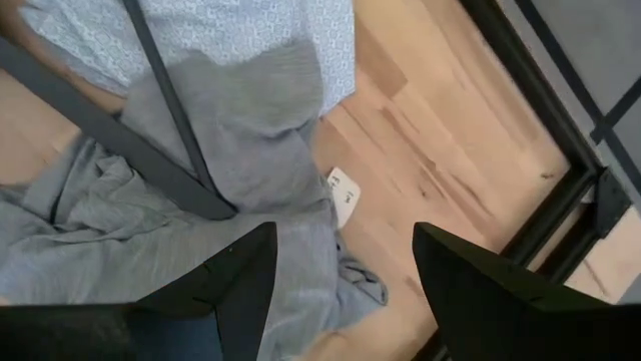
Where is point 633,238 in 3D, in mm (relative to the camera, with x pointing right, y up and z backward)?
(407, -75, -413)

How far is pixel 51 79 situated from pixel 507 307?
0.997 ft

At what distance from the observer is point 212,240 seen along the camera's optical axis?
23.3 centimetres

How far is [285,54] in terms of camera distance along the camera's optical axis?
26.7cm

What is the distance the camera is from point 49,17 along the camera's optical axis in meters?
0.23

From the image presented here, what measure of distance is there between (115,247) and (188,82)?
131 millimetres

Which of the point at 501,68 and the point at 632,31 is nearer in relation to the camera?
the point at 501,68

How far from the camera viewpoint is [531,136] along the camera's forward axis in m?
0.37

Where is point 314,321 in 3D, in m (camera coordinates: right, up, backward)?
(-0.001, -0.107, -0.246)

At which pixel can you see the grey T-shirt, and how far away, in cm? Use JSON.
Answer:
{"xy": [200, 250], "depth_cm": 23.0}

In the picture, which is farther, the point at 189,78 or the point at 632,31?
the point at 632,31

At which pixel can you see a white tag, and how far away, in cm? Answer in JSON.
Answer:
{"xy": [342, 196], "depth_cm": 29.9}

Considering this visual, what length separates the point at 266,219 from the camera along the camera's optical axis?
0.790 ft

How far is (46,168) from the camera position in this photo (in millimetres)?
245

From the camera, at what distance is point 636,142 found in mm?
1459

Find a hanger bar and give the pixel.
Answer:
[110, 130]

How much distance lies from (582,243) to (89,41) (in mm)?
527

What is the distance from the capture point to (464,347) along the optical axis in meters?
0.08

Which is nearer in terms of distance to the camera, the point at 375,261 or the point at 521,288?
the point at 521,288

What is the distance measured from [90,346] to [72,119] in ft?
0.86
